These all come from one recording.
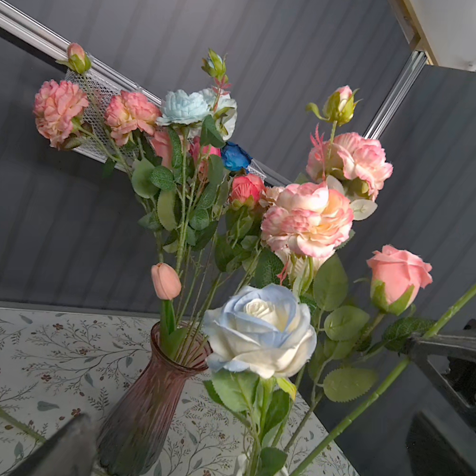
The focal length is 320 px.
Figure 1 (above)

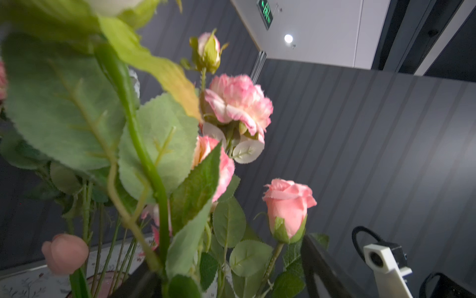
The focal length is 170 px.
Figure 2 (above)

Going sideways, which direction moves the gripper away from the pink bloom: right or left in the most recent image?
right
